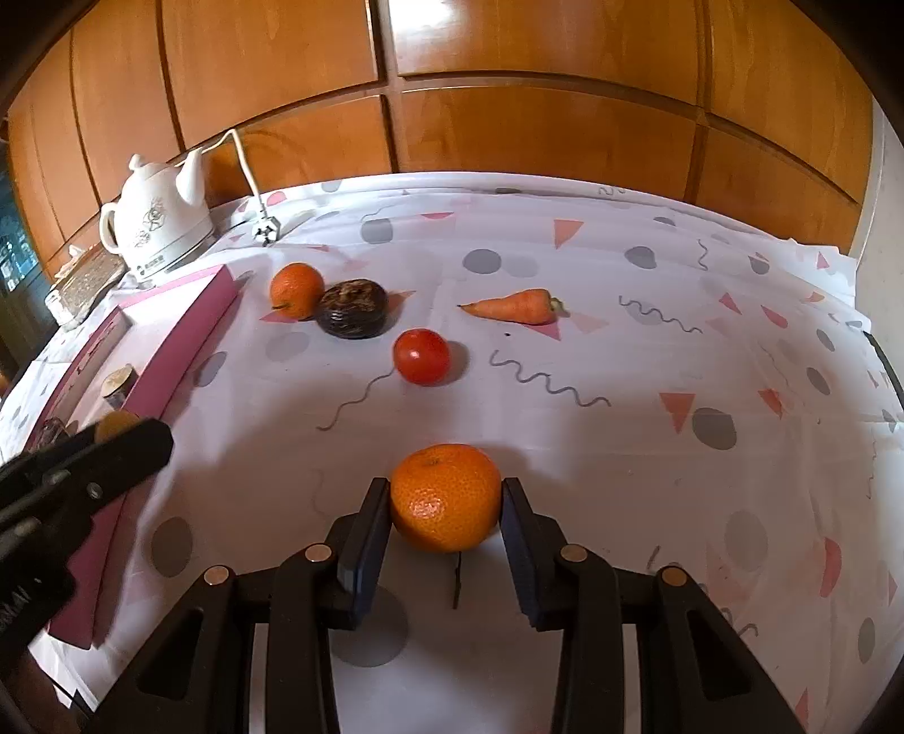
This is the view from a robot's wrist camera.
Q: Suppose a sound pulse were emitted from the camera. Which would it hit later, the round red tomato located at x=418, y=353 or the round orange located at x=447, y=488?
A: the round red tomato
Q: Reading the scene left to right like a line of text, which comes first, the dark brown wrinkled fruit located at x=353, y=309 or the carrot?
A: the dark brown wrinkled fruit
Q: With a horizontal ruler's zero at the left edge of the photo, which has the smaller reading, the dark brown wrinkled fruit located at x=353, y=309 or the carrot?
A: the dark brown wrinkled fruit
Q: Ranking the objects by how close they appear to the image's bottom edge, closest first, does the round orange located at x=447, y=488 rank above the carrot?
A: yes
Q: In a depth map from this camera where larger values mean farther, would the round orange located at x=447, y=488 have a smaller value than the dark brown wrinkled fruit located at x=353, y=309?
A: yes
